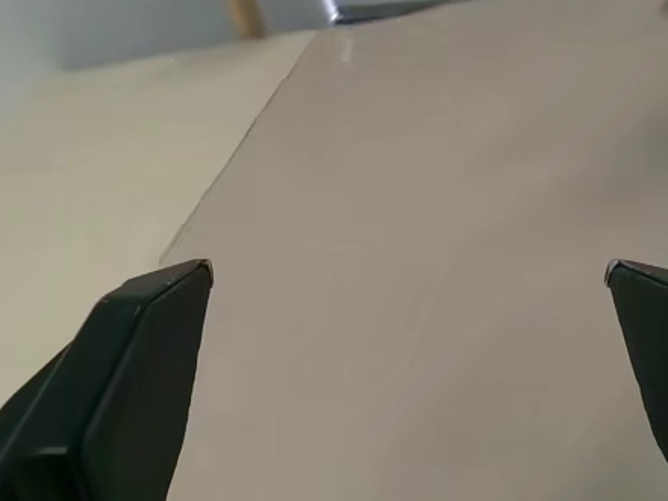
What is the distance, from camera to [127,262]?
40.2 centimetres

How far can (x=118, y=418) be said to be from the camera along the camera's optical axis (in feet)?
0.213

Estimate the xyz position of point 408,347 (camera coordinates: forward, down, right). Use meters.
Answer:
(0.264, 0.043, 0.032)

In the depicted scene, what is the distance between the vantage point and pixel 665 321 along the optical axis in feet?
0.281

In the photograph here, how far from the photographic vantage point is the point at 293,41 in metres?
0.682

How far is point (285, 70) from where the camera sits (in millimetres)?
616

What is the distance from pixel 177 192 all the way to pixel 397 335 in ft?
0.840

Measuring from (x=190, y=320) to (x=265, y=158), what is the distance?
39.2 cm

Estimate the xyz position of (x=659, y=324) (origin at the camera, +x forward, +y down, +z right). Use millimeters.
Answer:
(87, 11, 48)

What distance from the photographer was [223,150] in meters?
0.502

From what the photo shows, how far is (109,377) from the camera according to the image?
6.5 centimetres

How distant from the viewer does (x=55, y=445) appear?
0.193ft

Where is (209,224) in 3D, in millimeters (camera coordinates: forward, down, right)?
(414, -18, -85)

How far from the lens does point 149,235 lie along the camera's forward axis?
42.4 cm
